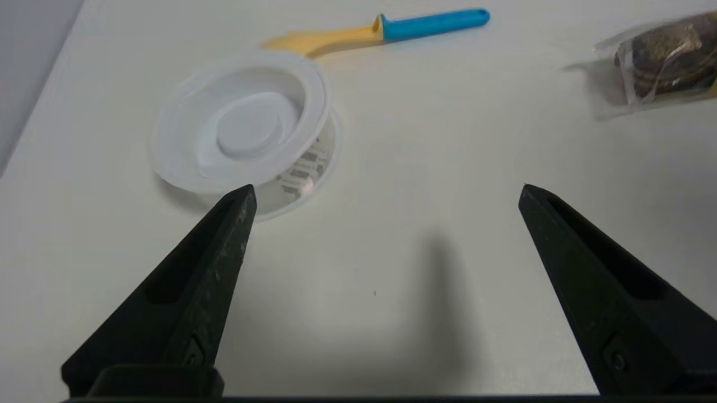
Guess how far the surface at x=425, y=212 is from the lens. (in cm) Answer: 18.4 centimeters
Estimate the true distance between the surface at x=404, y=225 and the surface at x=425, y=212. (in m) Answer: 0.013 meters
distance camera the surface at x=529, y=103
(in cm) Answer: 20.8 centimeters
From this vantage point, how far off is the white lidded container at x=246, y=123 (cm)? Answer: 20.7 centimeters
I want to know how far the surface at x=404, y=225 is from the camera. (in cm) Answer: 18.3 centimeters
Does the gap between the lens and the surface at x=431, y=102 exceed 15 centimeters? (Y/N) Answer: Y
